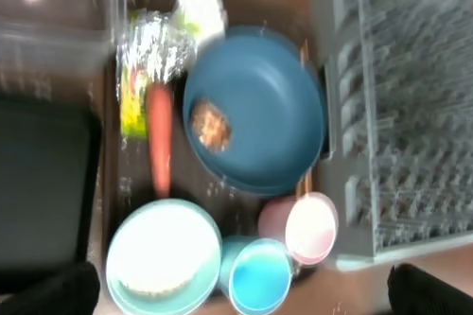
Measured from the fingertips, the carrot is 29cm away.
